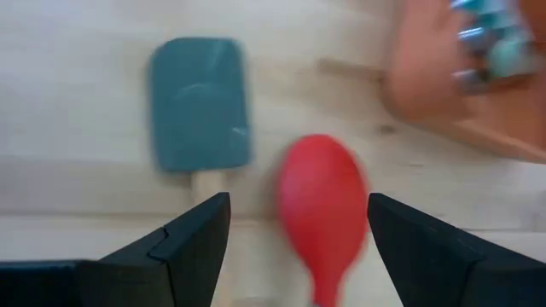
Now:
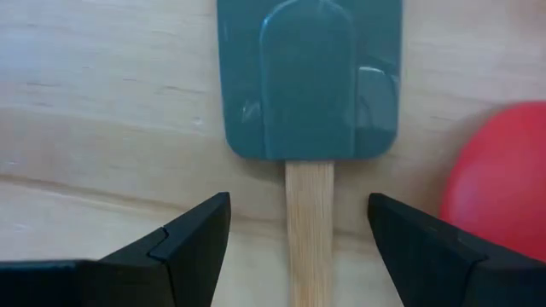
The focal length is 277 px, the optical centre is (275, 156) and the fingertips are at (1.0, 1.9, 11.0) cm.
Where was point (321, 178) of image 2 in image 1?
[216, 181]
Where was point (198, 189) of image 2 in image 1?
[132, 199]
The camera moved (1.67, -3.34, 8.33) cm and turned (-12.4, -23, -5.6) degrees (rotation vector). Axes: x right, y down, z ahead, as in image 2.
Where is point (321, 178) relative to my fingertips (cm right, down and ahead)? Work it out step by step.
Match in image 1: (216, 181)
Lens distortion: small
Corrected for the turn = (216, 181) rotated by (12.4, 23, 5.6) degrees = (330, 120)
Shift in y = 120 − 178 = -58 px
Pixels from centre = 120 − 156 = -36 px
Depth = (focal length × move down − pixels from centre × move ahead) / shift = (277 × (-3.34) − (-36) × 8.33) / (-58) = (-925.18 − (-299.88)) / (-58) = -625.3 / (-58) = 10.8 cm
Right of the camera = (x − centre x) × depth / focal length = (321 − 275) × 10.8 / 277 = 1.8 cm
Down from the camera = (y − centre y) × depth / focal length = (178 − 156) × 10.8 / 277 = 0.9 cm
Offset = (right, down, depth) − fingertips = (1.8, 0.9, 10.8) − (1.0, 1.9, 11.0) = (0.8, -1.0, -0.2) cm
Would the fingertips close on that exact spot? maybe
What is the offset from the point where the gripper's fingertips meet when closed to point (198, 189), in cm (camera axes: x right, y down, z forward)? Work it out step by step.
Match in image 1: (132, 199)
Lens distortion: small
Corrected for the turn = (132, 199) rotated by (12.4, 23, 5.6) degrees = (254, 129)
Shift in y = 129 − 189 = -60 px
Pixels from centre = 129 − 156 = -27 px
Depth = (focal length × move down − pixels from centre × move ahead) / shift = (277 × (-3.34) − (-27) × 8.33) / (-60) = (-925.18 − (-224.91)) / (-60) = -700.27 / (-60) = 11.7 cm
Right of the camera = (x − centre x) × depth / focal length = (198 − 275) × 11.7 / 277 = -3.3 cm
Down from the camera = (y − centre y) × depth / focal length = (189 − 156) × 11.7 / 277 = 1.4 cm
Offset = (right, down, depth) − fingertips = (-3.3, 1.4, 11.7) − (1.0, 1.9, 11.0) = (-4.3, -0.5, 0.7) cm
Would the fingertips close on that exact spot? maybe
